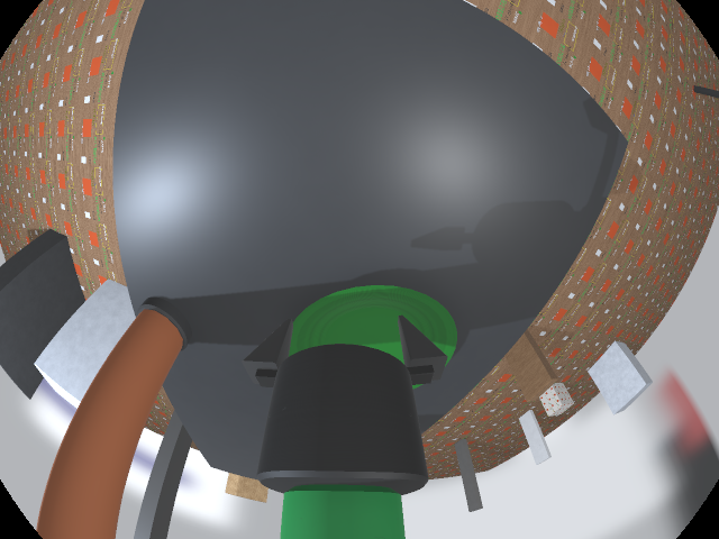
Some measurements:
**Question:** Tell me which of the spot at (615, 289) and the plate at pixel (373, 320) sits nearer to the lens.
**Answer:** plate at pixel (373, 320)

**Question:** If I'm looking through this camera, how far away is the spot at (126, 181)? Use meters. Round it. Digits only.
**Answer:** 0.19

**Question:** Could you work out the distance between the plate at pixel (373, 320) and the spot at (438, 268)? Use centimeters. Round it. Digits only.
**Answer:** 9

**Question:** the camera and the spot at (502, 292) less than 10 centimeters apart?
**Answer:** no

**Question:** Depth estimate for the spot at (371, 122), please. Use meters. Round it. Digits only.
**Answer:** 0.19

